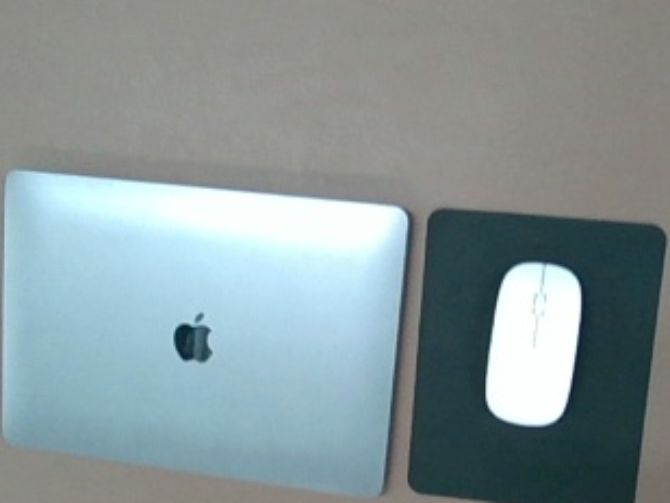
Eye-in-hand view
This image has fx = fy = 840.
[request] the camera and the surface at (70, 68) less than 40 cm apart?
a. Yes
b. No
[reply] b.
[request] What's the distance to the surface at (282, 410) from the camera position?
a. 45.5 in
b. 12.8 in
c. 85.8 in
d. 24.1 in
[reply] d.
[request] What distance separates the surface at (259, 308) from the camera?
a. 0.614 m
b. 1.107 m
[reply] a.
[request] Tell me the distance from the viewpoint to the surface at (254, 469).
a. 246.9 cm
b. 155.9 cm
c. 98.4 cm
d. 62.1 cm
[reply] d.
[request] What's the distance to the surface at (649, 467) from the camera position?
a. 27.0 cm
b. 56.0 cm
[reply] b.
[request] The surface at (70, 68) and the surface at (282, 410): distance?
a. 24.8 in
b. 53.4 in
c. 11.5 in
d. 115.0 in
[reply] c.
